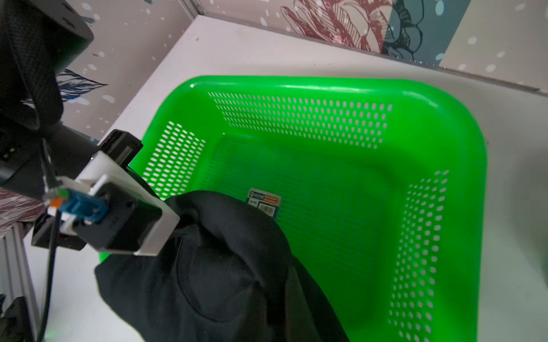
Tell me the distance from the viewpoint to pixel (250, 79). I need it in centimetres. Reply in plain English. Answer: Pixel (250, 79) has a depth from the camera of 24.2 centimetres.
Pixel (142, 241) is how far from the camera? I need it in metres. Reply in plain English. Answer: Along the camera's viewing axis, pixel (142, 241) is 0.113 metres out.
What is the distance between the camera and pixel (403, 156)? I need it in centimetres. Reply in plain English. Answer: The distance from the camera to pixel (403, 156) is 22.0 centimetres.
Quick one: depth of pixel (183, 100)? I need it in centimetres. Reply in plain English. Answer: Pixel (183, 100) is at a depth of 28.1 centimetres.
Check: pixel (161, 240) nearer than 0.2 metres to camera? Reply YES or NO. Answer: YES.
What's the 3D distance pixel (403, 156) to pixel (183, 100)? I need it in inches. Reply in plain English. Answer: As the crow flies, pixel (403, 156) to pixel (183, 100) is 11.7 inches.
